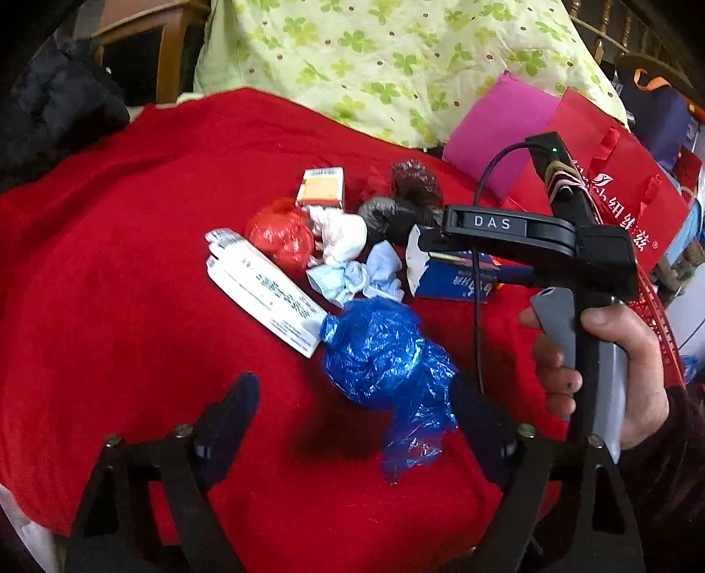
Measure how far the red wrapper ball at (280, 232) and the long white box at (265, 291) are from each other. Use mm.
Best guess: 55 mm.
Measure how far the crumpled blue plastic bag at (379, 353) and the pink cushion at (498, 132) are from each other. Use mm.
Best guess: 653 mm.
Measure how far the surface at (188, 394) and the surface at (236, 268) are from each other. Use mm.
Best guess: 96 mm.
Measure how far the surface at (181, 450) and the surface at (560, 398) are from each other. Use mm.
Best guess: 195 mm.
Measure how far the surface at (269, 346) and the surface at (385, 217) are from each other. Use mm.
Best guess: 165 mm.
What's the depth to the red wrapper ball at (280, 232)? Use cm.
About 20.6 cm.
